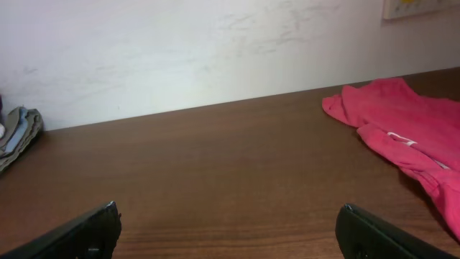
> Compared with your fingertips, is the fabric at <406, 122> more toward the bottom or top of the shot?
Top.
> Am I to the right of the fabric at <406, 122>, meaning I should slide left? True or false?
False.
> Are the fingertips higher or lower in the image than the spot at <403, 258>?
Higher.
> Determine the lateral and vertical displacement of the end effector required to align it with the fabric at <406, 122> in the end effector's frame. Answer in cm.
Right 30.3 centimetres, down 8.3 centimetres.
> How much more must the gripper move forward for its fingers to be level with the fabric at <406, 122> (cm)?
Roughly 29.4 centimetres.
